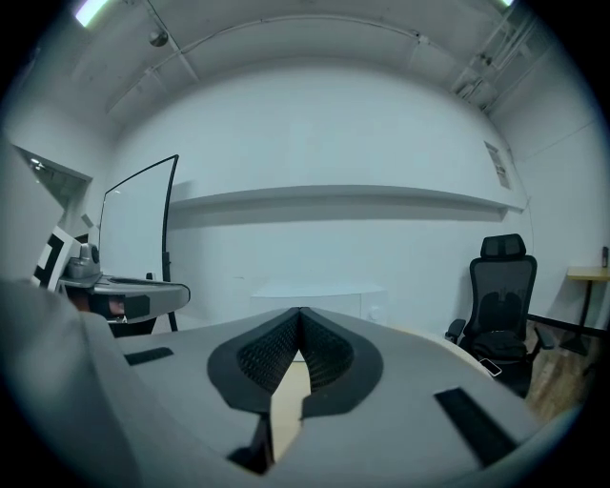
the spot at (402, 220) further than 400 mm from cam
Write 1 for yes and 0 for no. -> 1
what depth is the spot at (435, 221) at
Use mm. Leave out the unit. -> 840
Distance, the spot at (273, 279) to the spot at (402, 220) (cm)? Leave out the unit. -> 93.2
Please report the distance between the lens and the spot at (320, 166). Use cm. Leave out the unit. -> 71.9
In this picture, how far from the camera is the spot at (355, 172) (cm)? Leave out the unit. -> 71.1
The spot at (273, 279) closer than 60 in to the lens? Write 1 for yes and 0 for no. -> 1
